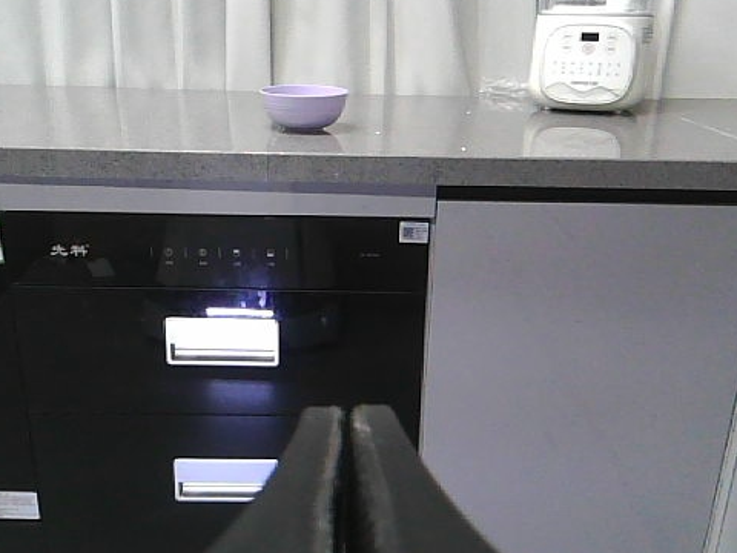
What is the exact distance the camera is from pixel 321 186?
1011mm

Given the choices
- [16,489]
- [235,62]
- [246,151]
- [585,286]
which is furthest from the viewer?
[235,62]

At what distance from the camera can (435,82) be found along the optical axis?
1.58m

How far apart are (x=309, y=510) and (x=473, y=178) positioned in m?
0.94

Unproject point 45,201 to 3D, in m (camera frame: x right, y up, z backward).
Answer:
(-0.432, 0.100, -1.014)

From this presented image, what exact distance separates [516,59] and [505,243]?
67.4 cm

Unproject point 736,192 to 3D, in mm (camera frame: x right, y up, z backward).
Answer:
(487, 111, -1029)

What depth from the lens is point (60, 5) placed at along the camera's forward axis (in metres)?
1.51

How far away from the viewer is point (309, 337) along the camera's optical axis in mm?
1098

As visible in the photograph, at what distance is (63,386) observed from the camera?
1115mm

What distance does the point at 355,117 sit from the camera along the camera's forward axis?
1283mm

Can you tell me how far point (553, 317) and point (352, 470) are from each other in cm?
102.6

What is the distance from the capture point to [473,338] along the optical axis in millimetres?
1102

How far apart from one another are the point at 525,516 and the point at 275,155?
0.69 m

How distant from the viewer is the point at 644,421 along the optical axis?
1155mm

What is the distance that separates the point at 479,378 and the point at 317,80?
76.7 centimetres

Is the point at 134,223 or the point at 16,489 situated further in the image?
the point at 16,489

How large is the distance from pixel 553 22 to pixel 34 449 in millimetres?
1093

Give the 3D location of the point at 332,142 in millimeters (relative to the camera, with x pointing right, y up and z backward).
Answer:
(-50, 188, -1065)

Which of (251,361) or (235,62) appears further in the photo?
(235,62)

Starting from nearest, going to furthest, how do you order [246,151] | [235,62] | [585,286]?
[246,151] < [585,286] < [235,62]

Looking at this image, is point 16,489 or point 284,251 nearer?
point 284,251

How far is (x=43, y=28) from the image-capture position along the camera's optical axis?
5.076 feet
